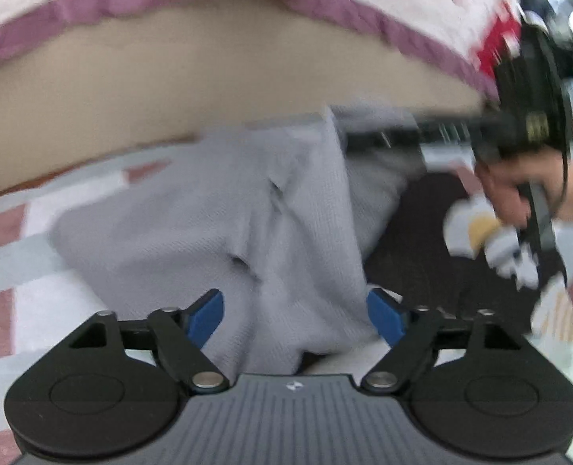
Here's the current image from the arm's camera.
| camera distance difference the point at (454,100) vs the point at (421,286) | 31.2 cm |
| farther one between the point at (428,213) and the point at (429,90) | the point at (429,90) |
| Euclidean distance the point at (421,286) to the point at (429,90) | 44.9 cm |
